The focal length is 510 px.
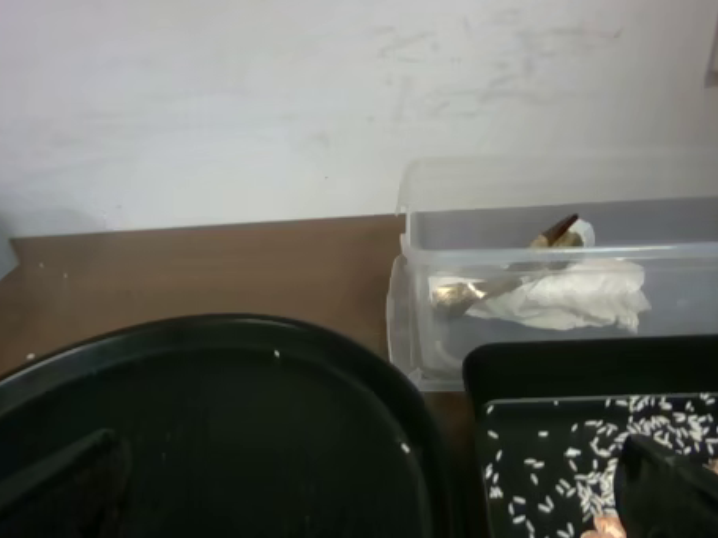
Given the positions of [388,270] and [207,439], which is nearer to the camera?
[207,439]

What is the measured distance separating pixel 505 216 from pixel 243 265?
294mm

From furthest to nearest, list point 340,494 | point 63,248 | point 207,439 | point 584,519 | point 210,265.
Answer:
point 63,248
point 210,265
point 207,439
point 340,494
point 584,519

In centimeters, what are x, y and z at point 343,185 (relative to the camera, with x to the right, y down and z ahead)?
(-1.9, -9.9, 61.2)

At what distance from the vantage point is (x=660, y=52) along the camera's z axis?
0.514 m

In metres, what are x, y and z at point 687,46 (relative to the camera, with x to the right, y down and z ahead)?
(0.333, -0.226, 0.508)

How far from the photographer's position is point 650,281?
31.2cm

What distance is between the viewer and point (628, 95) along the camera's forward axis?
0.537 meters

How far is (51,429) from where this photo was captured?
1.157ft

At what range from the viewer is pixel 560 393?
0.331 m

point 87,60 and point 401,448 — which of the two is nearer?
point 401,448

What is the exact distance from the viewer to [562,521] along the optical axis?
0.257 m

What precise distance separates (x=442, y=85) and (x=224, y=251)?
301mm

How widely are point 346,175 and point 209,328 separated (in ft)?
0.879

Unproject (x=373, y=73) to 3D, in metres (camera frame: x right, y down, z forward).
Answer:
(0.015, -0.210, 0.549)

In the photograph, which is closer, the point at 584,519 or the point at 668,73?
the point at 584,519

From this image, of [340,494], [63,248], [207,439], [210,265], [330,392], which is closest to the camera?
[340,494]

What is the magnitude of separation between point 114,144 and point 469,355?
0.499 metres

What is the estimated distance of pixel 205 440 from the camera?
1.079ft

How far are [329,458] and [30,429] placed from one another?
0.214 meters

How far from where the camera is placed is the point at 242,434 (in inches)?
13.03

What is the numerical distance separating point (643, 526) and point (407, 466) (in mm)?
223

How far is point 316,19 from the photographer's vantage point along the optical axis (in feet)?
1.729
